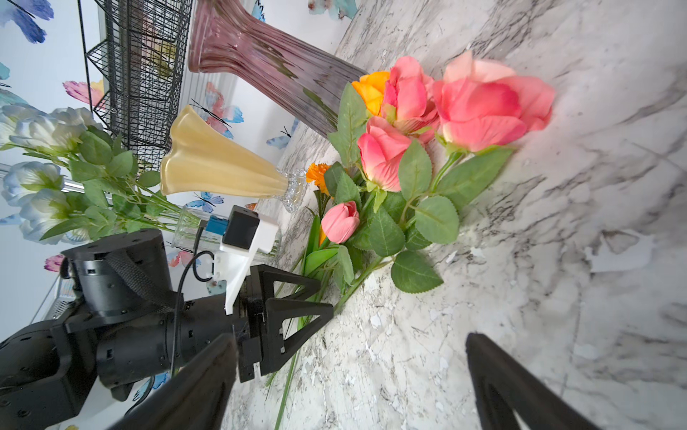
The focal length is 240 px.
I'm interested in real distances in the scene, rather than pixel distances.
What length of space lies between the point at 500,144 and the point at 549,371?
128 mm

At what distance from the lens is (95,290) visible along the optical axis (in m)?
0.18

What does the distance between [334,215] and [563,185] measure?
175 millimetres

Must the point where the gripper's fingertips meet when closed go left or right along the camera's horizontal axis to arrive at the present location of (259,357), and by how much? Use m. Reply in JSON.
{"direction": "left", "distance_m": 0.077}

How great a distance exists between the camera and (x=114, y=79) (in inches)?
20.23

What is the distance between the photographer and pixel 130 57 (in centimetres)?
49.8

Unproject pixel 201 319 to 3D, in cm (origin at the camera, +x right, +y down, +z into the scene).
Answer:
(-12.8, 8.7, 21.3)

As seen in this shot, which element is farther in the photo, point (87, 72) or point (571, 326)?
point (87, 72)

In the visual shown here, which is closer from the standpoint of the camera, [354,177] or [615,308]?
[615,308]

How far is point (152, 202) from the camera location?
460 millimetres

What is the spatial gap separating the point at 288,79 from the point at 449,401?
0.33 m

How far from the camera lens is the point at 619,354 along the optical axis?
0.363 feet

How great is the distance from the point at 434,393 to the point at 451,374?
21 mm

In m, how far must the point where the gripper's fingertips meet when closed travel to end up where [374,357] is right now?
0.16

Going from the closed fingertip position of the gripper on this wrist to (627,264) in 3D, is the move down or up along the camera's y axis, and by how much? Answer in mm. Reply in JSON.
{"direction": "up", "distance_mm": 28}

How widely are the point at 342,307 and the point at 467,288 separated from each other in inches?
6.30

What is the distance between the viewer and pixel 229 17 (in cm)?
23.9

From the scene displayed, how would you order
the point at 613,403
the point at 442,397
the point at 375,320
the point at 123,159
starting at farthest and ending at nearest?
the point at 123,159 → the point at 375,320 → the point at 442,397 → the point at 613,403

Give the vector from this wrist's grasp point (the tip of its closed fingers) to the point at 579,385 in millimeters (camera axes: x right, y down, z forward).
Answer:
(115, 29, 23)

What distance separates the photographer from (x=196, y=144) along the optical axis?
37.0 centimetres

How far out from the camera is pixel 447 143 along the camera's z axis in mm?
184

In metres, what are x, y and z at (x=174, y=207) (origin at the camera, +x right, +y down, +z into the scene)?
(-0.336, -0.010, 0.470)

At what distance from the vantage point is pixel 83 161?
399mm

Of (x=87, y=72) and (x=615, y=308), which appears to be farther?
(x=87, y=72)

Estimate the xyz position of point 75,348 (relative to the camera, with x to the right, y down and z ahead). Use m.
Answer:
(-0.201, 0.093, 0.179)

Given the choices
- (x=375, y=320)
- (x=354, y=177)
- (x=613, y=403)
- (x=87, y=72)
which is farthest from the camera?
(x=87, y=72)

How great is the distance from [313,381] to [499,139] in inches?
12.71
